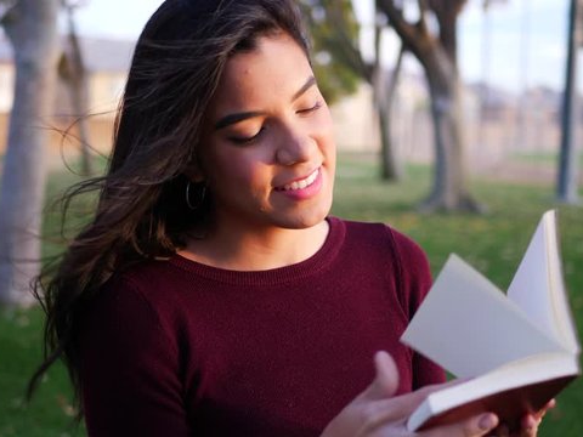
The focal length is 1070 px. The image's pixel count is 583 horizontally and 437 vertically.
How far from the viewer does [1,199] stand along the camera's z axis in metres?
7.25

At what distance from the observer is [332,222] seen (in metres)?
1.99

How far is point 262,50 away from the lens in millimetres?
1766

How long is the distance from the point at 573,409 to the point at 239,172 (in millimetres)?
4013

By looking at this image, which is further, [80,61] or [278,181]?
[80,61]

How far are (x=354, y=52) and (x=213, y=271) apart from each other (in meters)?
21.5

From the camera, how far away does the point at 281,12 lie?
1849 millimetres

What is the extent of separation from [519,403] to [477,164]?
32.7 meters

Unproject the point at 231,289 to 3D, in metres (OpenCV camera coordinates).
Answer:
(-0.10, 0.12, 1.78)

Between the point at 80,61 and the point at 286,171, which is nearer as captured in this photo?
the point at 286,171

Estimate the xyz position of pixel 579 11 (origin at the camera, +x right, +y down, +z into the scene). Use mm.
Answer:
(4525, -3248, 16708)

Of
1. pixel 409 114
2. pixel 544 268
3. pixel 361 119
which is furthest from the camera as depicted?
pixel 361 119

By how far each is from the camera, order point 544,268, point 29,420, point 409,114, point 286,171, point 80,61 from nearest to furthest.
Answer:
point 544,268 < point 286,171 < point 29,420 < point 80,61 < point 409,114

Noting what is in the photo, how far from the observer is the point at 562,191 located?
55.4 ft

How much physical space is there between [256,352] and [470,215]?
13.1 metres

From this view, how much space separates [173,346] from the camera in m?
1.68

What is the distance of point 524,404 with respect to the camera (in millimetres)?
1355

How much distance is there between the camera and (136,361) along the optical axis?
1.65 meters

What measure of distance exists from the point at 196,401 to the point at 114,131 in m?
0.55

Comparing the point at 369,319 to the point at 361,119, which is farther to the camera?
the point at 361,119

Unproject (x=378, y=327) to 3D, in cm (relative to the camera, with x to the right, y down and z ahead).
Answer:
(15, 19, 184)

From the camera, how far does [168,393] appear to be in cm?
166

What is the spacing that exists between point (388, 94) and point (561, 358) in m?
24.1
